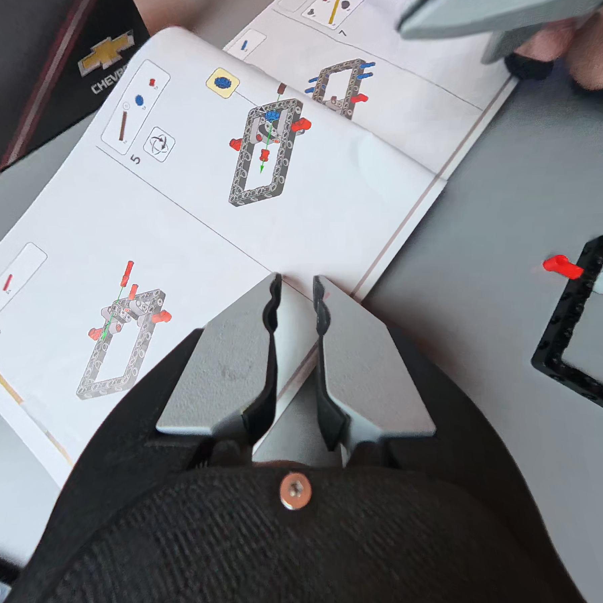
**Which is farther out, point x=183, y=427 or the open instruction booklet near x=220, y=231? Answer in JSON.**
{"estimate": "open instruction booklet near x=220, y=231"}

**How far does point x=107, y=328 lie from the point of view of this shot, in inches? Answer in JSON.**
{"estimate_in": 6.1}

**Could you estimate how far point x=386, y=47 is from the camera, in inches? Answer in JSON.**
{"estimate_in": 7.9}

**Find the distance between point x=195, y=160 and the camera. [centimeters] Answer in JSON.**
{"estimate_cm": 16.4}

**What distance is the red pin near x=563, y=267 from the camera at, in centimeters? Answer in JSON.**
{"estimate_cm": 15.3}

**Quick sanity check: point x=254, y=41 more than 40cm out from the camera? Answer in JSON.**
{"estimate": false}

